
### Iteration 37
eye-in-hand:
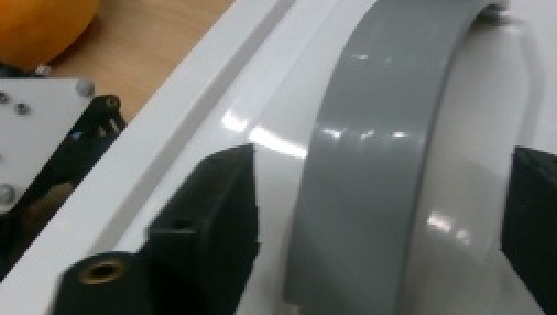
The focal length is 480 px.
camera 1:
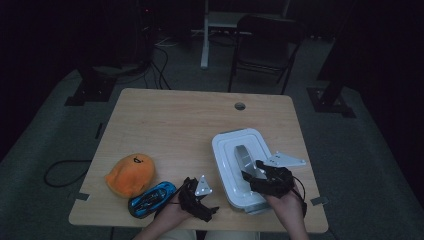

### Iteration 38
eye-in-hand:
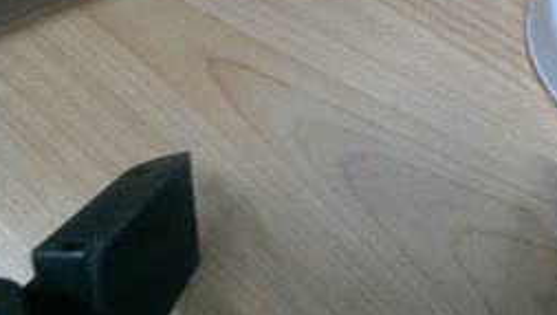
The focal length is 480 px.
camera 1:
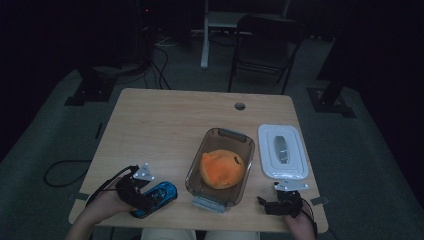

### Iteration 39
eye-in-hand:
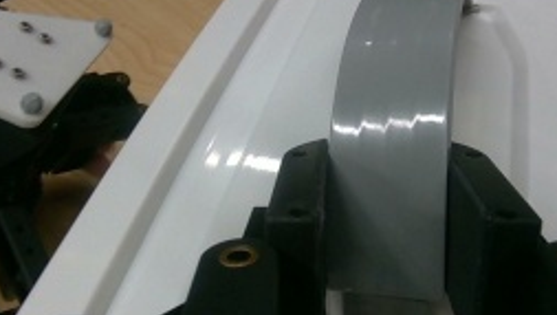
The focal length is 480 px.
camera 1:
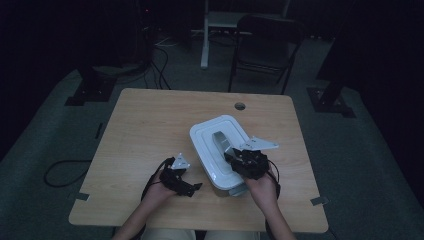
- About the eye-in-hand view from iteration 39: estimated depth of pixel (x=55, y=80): 7.4 inches.
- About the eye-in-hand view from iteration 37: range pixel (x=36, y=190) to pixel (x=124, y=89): 5.9 inches.
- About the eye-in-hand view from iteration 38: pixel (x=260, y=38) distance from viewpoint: 5.2 inches.
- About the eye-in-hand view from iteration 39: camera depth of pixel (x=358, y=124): 4.1 inches.
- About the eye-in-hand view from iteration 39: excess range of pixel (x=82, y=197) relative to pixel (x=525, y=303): 9.7 inches.
